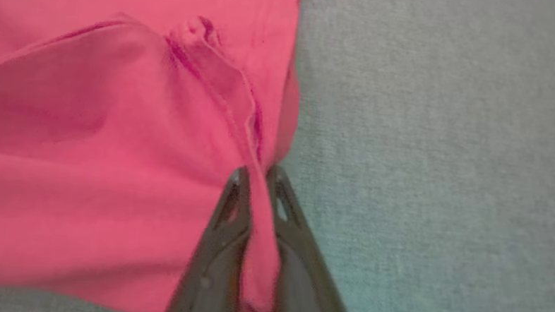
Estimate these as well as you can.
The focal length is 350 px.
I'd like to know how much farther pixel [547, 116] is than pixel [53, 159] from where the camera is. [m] Approximately 0.069 metres.
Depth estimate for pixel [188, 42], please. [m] Pixel [188, 42] sits about 0.127 metres away.
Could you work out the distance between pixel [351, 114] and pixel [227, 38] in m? Roughly 0.065 metres.
